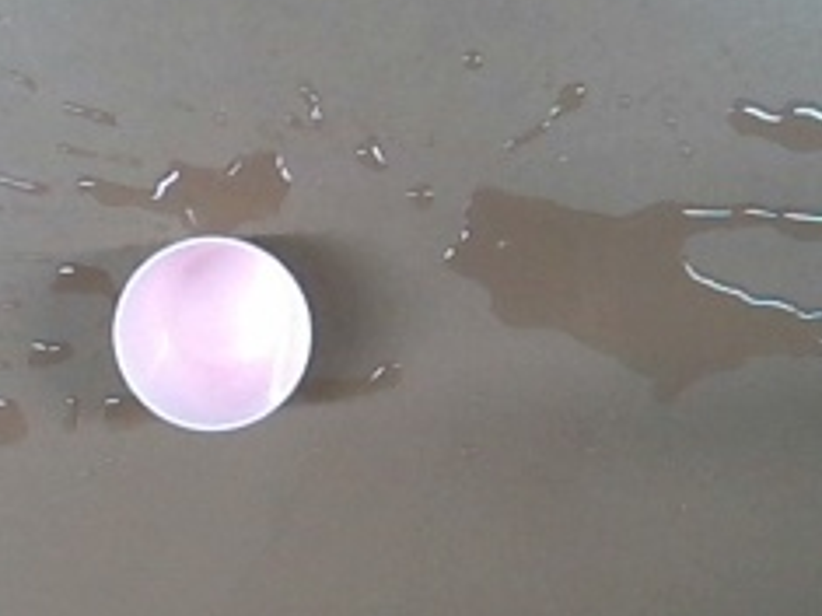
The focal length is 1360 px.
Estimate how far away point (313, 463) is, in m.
0.62
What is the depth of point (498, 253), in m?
0.60
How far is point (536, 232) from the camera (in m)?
0.60
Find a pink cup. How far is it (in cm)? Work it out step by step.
Location: (215, 341)
Opposite edges: (113, 334), (313, 334)
Size in the image = 313 - 113 = 200 px
Physical size ≈ 7.9 cm
Distance from the camera = focal length × physical size / size in the image = 1360 × 7.9 / 200 = 53.7 cm
